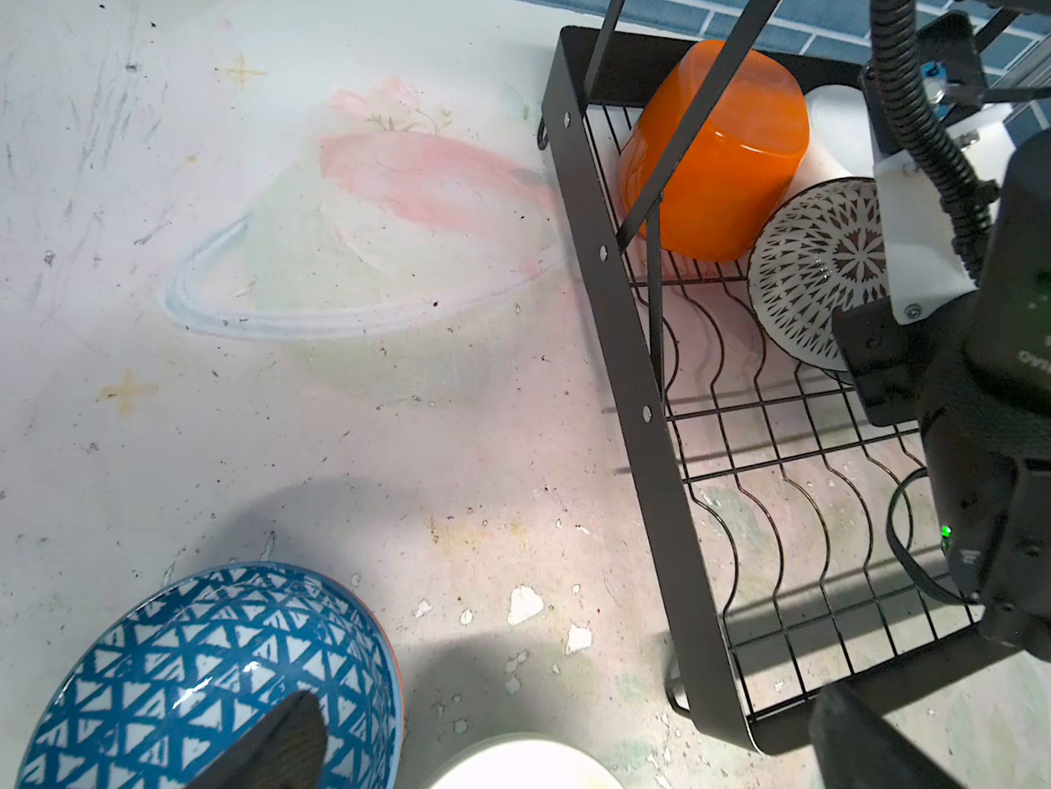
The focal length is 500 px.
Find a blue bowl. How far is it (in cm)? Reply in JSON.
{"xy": [248, 633], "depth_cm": 21.3}
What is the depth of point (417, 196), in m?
0.34
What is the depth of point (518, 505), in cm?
29.2
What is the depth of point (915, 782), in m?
0.07
